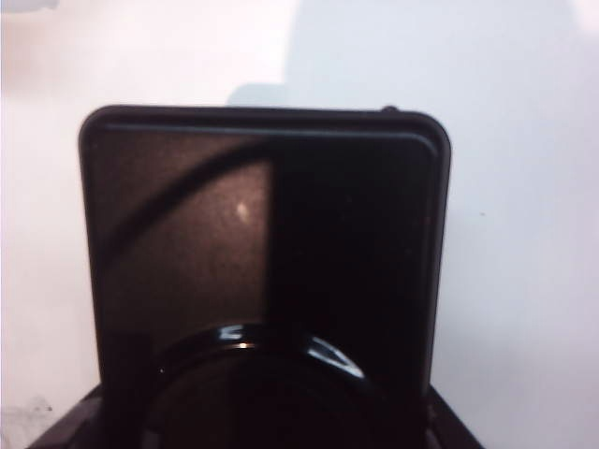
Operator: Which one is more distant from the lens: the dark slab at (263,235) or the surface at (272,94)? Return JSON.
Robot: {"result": "surface at (272,94)"}
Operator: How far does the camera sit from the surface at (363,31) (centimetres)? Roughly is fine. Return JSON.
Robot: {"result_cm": 13}
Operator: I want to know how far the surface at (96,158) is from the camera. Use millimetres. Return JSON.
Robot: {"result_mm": 81}
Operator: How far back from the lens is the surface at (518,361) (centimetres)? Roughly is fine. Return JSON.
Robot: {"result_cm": 14}
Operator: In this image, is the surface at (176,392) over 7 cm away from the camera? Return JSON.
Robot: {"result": true}
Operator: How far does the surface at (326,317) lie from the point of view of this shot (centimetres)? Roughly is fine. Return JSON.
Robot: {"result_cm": 8}
